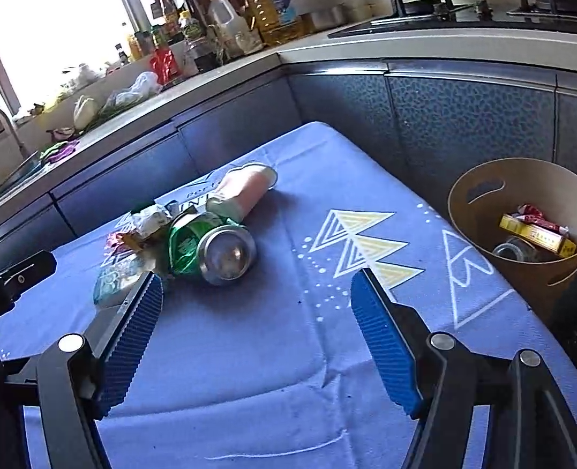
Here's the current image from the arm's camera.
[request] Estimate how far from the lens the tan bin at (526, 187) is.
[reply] 395 mm
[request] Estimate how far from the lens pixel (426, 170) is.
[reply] 701 mm
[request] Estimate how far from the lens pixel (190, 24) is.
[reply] 1005 mm
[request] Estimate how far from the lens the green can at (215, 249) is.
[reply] 322 mm
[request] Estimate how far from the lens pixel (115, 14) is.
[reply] 1047 mm
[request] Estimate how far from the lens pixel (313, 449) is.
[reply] 195 mm
